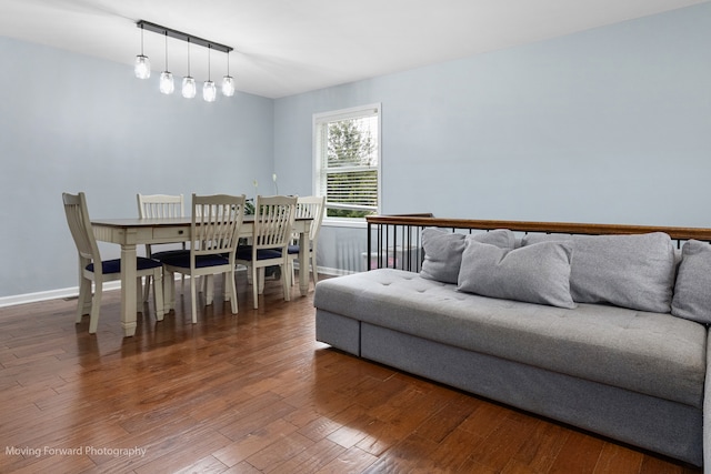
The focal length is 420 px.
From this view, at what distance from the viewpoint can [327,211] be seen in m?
5.96

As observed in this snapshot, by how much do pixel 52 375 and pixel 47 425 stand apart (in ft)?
2.10

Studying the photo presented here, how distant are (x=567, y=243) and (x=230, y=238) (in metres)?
2.67

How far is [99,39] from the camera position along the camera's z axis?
153 inches

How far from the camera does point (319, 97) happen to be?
5.73 metres

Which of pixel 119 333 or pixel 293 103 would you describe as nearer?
pixel 119 333

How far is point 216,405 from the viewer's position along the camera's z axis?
6.82 ft

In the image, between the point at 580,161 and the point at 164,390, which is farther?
the point at 580,161

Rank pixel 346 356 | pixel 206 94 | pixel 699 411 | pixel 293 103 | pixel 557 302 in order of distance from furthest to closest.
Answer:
pixel 293 103
pixel 206 94
pixel 346 356
pixel 557 302
pixel 699 411

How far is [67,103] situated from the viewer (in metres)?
4.25

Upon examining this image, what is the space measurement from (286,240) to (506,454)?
2937mm

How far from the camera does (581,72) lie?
12.0 feet

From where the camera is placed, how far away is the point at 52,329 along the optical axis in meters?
3.24

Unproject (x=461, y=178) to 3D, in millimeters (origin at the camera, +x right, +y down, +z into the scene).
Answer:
(1125, -624, 4430)

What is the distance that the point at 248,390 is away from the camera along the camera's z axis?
88.6 inches

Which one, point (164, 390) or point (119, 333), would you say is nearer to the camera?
point (164, 390)

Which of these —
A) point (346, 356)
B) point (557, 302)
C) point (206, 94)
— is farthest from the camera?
point (206, 94)

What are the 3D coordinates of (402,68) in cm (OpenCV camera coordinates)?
(53, -191, 473)

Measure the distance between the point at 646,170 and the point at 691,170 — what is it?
29 centimetres

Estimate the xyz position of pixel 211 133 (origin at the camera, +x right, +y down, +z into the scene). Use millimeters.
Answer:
(-1898, -1363, 5512)

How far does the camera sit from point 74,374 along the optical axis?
2412mm

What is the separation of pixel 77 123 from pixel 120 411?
3.53 m

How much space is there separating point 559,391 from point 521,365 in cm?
19
